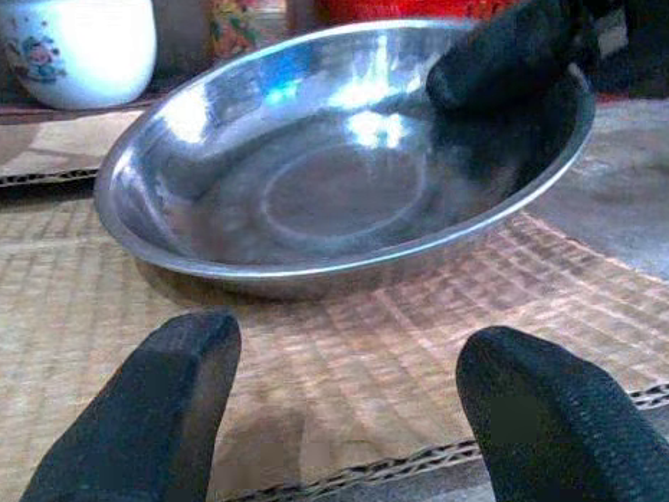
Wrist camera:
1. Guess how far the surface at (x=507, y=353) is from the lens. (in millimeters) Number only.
91
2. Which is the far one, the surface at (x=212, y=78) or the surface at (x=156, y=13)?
surface at (x=156, y=13)
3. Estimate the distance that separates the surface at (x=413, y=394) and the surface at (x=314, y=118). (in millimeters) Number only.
156
